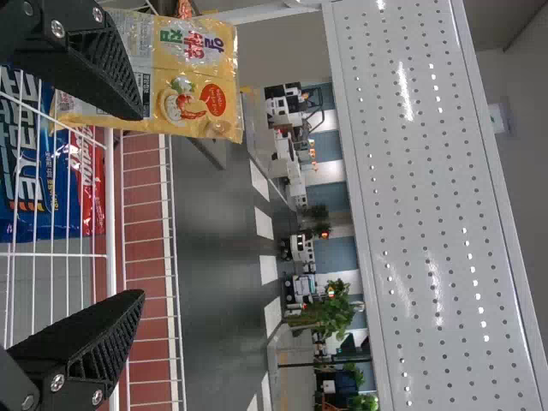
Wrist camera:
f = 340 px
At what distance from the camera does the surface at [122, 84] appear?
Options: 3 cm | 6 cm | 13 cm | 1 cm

13 cm

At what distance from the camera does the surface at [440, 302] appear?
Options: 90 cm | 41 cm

41 cm

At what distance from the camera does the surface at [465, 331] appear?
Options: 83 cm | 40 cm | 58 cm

40 cm

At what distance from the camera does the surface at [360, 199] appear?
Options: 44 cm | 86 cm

44 cm

